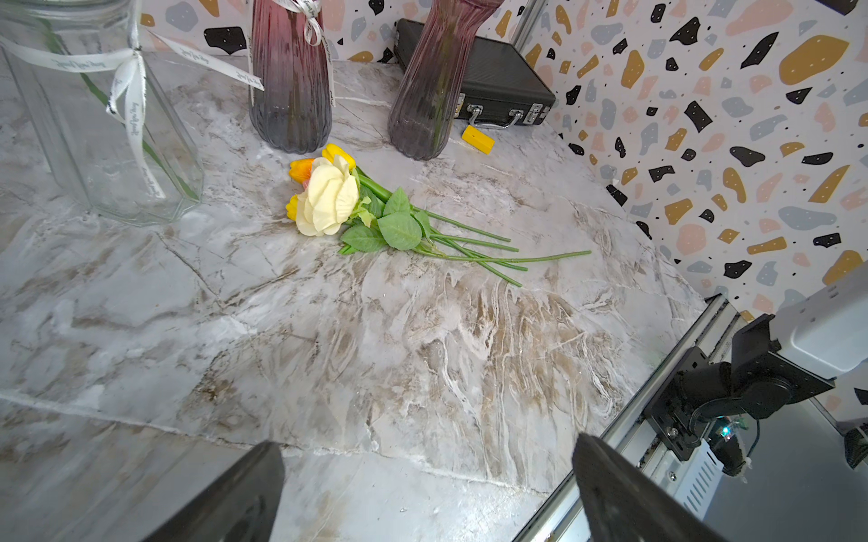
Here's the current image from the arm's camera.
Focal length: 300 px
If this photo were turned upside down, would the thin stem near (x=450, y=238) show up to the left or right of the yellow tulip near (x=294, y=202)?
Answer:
left
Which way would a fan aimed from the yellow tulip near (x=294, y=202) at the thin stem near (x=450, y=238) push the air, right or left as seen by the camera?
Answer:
right
